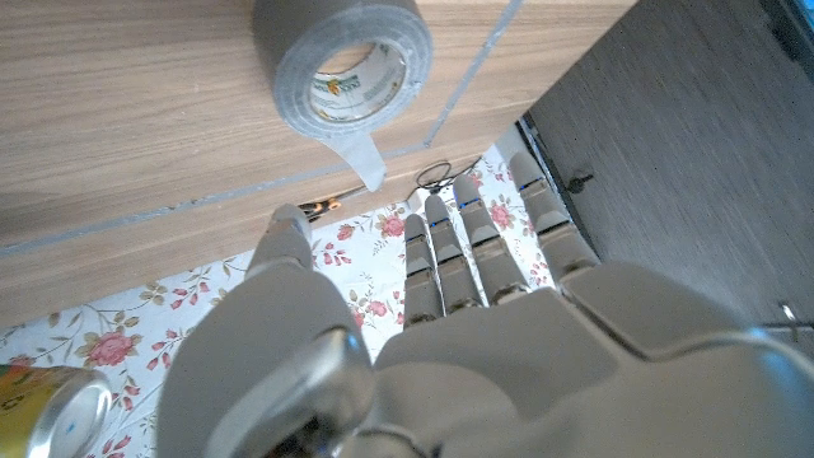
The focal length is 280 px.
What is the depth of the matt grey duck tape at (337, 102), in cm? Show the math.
Physical size ~ 12.3 cm
Opposite edges: (272, 95), (416, 95)
Apparent size = 416 - 272 = 144 px
Depth = focal length * physical size / apparent size = 280 * 12.3 / 144 = 23.9 cm
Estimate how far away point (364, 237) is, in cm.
70.7
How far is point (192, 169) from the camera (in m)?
0.31
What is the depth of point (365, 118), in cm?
26.6
